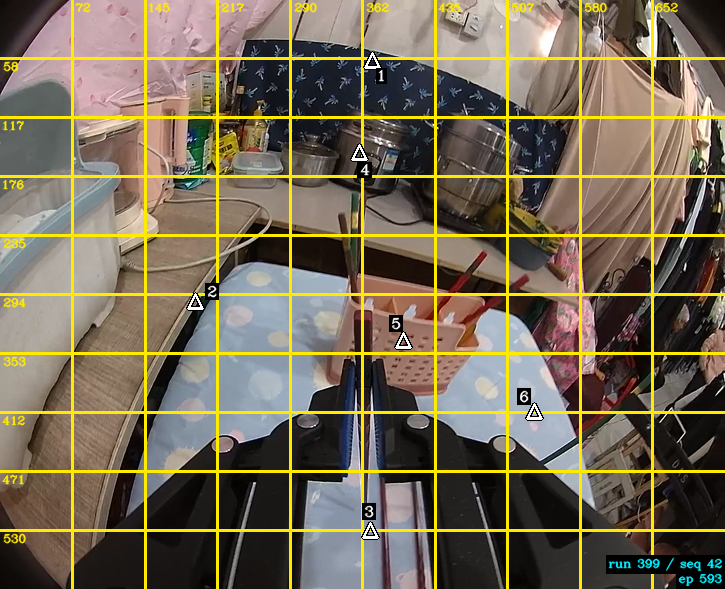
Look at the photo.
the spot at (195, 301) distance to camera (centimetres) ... 33.7
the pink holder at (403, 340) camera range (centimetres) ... 30.9
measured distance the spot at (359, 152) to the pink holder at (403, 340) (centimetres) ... 68.6
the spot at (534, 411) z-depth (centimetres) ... 39.9
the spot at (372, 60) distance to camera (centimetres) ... 78.1
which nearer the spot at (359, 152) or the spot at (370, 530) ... spot at (370, 530)
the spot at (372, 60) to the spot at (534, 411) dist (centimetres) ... 118.8
